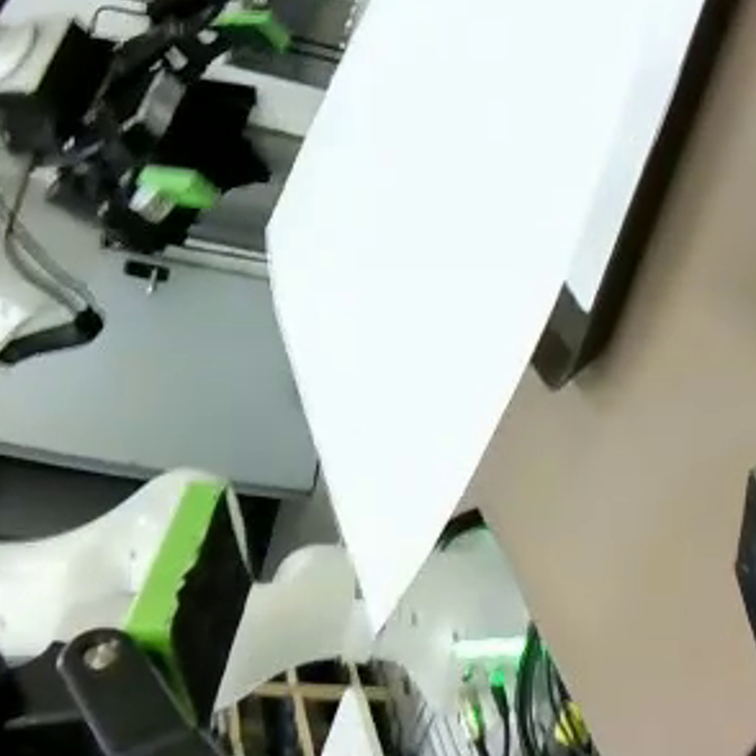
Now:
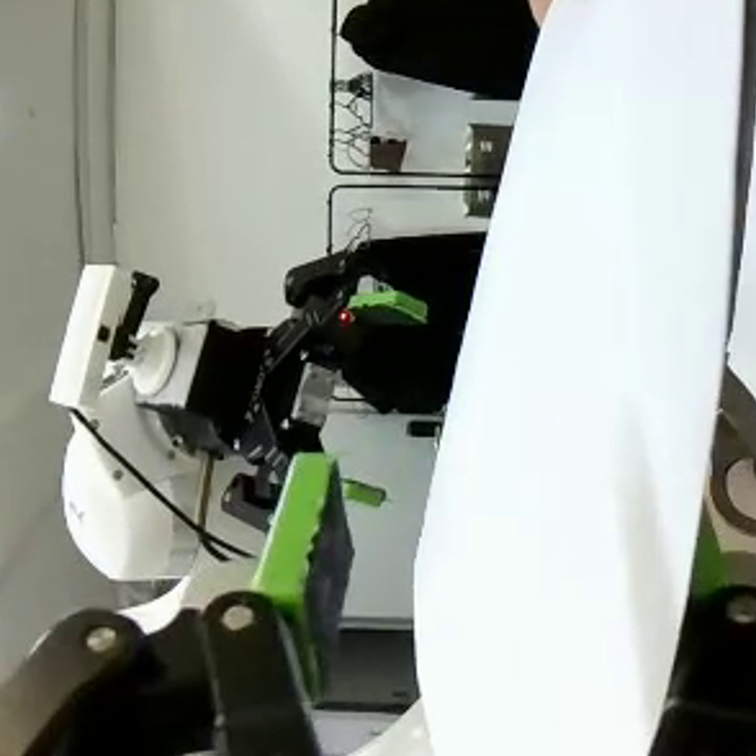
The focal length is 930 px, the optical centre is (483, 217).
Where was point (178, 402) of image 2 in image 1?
[27, 87]
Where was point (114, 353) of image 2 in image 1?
out of view
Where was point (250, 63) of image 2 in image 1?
out of view
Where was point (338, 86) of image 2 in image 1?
out of view
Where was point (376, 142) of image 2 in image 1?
out of view
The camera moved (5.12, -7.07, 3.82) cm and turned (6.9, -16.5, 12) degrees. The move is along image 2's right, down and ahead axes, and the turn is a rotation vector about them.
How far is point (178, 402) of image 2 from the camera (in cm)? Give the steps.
In image 1: (27, 87)
Lens distortion: too large to triangulate
Depth by eye ≈ 47.7 cm
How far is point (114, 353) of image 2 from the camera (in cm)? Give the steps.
In image 1: out of view, so can't triangulate
Depth by eye ≈ 46.8 cm
